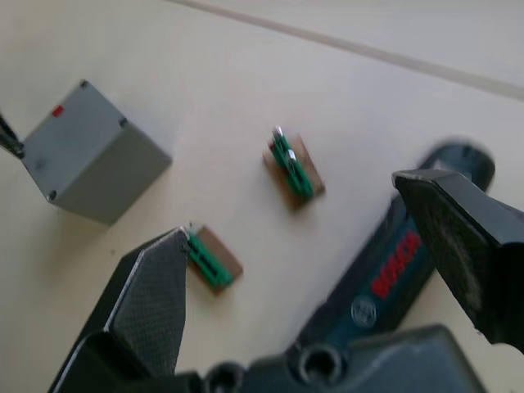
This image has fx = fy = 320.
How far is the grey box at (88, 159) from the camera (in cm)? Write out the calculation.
Actual size ≈ 8.3 cm
Endpoints: (45, 118), (132, 201)
Size in pixels = √((132 - 45)² + (201 - 118)²) = 120 px
Distance from the camera = focal length × actual size / size in pixels = 320 × 8.3 / 120 = 22.1 cm
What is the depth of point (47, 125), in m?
0.224
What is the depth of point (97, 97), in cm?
22.1
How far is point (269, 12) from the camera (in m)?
0.283
